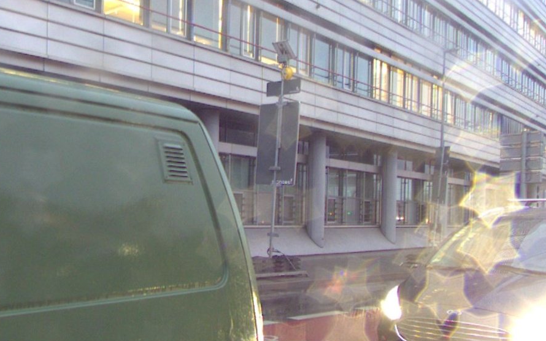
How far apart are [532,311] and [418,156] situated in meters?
26.4

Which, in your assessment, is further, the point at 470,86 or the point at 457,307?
the point at 470,86

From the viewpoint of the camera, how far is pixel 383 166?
2749 centimetres

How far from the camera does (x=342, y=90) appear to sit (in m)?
22.2

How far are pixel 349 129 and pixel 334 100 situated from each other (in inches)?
59.6

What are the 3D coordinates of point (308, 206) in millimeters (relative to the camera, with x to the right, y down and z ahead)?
(1212, 1277, 22521)

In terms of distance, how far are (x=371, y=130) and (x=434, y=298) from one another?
18771 mm

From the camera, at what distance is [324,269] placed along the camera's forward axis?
17645mm

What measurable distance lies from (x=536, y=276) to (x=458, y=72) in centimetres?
2715

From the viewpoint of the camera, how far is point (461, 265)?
614cm

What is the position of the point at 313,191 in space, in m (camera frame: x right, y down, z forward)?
(1.34, 0.72, 22.15)

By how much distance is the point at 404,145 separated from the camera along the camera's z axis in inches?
1096

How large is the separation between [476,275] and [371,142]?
21076mm

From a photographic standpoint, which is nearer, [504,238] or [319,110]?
[504,238]

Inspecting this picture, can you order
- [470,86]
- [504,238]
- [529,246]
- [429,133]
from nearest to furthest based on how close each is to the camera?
[529,246] < [504,238] < [429,133] < [470,86]

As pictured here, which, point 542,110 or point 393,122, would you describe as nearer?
point 393,122

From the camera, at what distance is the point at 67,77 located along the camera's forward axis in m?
1.71

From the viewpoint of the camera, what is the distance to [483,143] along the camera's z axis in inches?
1365

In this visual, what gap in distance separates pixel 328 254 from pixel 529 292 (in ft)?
54.9

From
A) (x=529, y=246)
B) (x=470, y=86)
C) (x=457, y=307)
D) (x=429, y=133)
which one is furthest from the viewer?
(x=470, y=86)

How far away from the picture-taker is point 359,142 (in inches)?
1030

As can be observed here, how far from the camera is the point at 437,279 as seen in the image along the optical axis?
600 cm

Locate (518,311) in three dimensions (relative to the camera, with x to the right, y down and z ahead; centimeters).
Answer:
(187, 108, 523)
